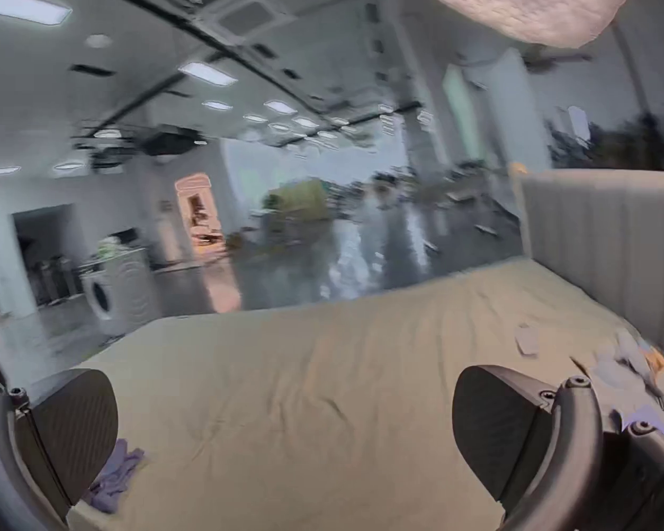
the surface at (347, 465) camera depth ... 48.2 cm.
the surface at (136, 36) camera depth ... 391.1 cm.
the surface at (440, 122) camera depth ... 549.0 cm.
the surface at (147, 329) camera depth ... 140.1 cm.
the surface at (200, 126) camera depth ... 712.5 cm.
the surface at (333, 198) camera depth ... 757.7 cm.
